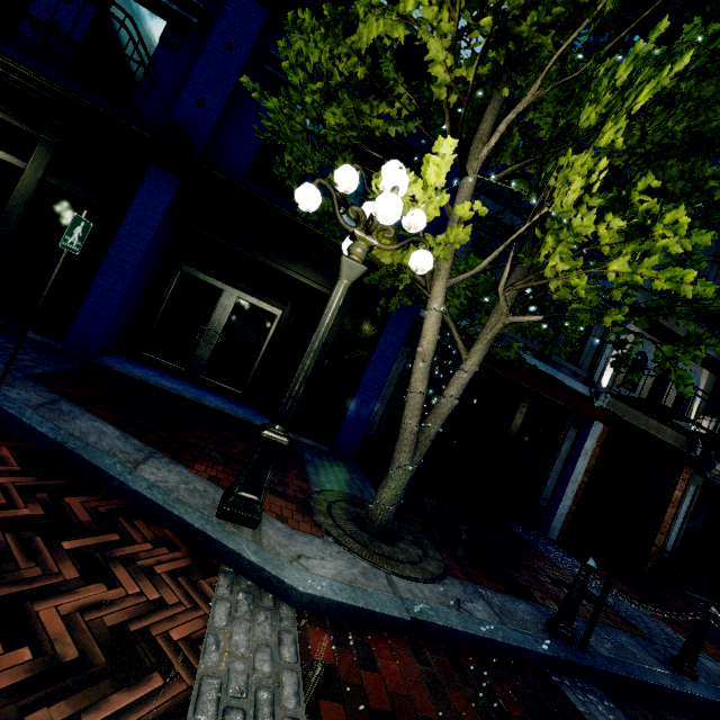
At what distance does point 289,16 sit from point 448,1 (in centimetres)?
155

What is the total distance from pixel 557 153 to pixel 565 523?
28.1 feet

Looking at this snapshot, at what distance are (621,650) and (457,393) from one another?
11.3 ft

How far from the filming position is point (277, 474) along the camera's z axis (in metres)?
4.90

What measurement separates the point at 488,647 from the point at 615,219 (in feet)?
12.8

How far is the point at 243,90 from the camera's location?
22.1ft

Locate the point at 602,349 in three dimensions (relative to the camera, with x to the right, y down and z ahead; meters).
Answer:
(6.13, -0.27, 9.10)

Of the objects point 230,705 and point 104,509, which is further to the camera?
point 104,509

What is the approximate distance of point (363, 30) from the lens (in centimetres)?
340

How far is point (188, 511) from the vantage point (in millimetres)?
3043

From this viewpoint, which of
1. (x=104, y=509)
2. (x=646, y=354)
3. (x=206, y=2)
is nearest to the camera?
(x=104, y=509)

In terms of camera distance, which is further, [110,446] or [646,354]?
[646,354]

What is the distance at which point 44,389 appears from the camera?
13.8 ft

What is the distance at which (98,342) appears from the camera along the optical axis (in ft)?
20.1

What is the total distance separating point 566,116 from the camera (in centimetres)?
421

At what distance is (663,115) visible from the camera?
367 centimetres

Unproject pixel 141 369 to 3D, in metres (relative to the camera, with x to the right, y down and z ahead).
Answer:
(-4.16, 0.18, 6.85)

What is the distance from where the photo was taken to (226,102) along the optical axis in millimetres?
6531

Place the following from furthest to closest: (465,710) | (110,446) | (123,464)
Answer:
(110,446), (123,464), (465,710)

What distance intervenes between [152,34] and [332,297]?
273 inches

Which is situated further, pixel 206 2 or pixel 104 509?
pixel 206 2

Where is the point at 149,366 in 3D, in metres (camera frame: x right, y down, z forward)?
(-4.30, 0.13, 7.34)

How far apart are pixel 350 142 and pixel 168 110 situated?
4.54 m
